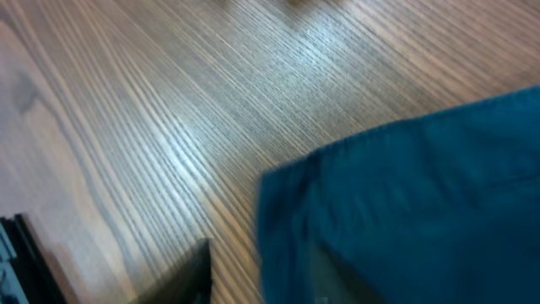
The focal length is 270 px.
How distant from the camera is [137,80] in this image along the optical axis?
218 millimetres

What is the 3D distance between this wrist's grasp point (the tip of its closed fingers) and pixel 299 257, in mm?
67

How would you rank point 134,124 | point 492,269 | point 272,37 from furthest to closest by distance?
point 134,124
point 272,37
point 492,269

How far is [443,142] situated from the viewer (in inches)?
5.08

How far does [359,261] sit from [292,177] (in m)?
0.056

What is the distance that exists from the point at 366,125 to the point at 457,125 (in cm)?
4.2

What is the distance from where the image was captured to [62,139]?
0.859 feet

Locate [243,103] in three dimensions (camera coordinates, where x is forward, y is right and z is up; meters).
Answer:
(0.180, -0.016, 0.031)

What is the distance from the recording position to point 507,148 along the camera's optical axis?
0.120m

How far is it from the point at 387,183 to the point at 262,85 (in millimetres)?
93

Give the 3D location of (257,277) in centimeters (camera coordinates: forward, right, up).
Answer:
(17.9, -0.6, -8.3)

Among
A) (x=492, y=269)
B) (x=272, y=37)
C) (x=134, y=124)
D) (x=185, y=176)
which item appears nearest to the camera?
(x=492, y=269)

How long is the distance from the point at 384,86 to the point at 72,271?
0.314 m

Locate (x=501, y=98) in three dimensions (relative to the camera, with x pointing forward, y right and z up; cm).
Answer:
(12.5, 10.8, 2.4)

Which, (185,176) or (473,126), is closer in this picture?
(473,126)

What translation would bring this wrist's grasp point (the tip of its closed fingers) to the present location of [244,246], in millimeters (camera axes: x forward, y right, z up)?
(87, -15, -28)

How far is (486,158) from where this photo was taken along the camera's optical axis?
0.398 feet

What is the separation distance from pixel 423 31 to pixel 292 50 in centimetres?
7.0

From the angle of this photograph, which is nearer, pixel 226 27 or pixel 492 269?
pixel 492 269

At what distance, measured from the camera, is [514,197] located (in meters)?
0.116

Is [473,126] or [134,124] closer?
[473,126]

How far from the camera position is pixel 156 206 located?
21.3 cm

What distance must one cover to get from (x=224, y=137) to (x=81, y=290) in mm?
217

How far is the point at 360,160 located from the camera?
5.72 inches

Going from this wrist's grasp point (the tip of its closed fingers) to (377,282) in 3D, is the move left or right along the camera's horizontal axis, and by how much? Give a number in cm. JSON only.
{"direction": "right", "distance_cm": 5.6}

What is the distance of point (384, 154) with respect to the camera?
0.139 m

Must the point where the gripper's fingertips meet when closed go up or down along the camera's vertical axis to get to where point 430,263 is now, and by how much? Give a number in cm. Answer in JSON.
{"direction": "down", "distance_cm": 1.9}
